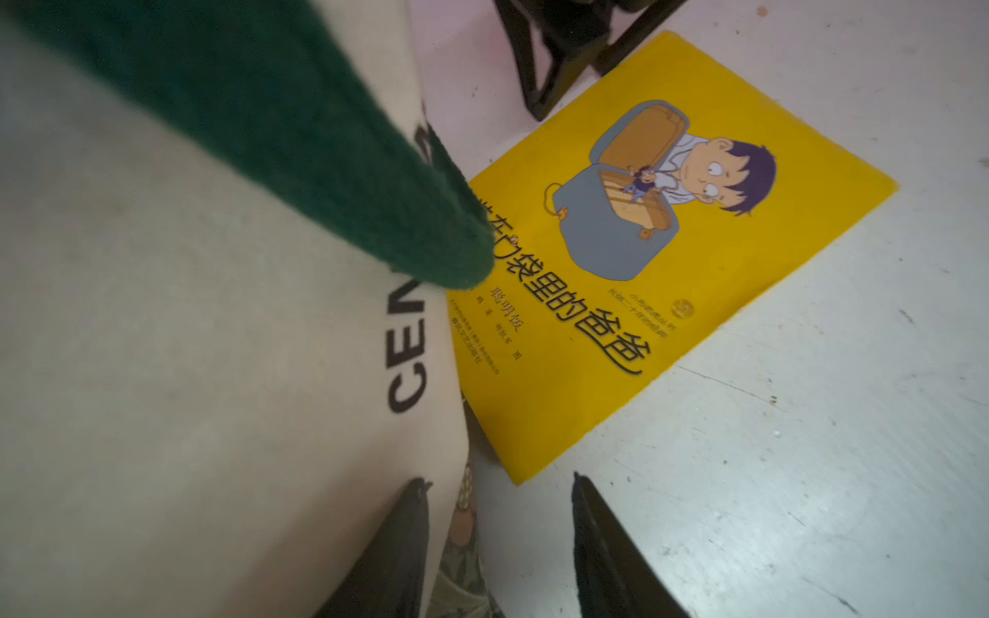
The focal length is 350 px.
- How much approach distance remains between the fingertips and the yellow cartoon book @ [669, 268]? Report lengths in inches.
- Roughly 4.1 in.
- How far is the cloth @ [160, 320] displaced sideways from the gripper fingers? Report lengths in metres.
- Left: 0.049 m.
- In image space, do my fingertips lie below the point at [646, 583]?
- No.
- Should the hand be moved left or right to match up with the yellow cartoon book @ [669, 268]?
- Right.
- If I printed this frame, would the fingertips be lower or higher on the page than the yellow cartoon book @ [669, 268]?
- Lower.
